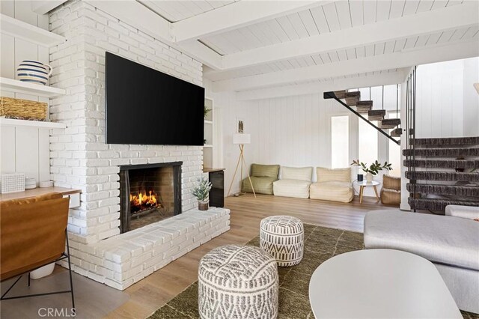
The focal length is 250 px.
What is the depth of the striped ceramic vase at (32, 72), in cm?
217.0
